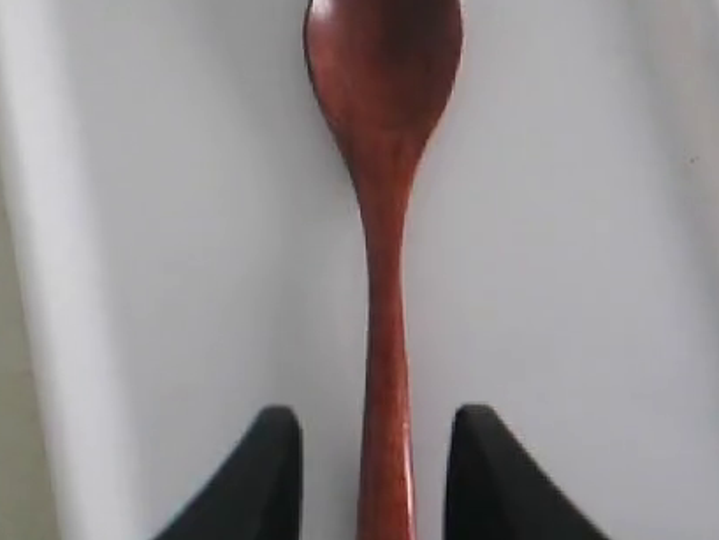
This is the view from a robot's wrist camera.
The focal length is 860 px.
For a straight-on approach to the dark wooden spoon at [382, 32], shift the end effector 0.1 inches to the right and 1.7 inches up.
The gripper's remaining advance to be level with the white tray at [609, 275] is 4.3 inches.
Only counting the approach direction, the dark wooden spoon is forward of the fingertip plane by 4.9 inches.
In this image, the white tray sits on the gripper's right.
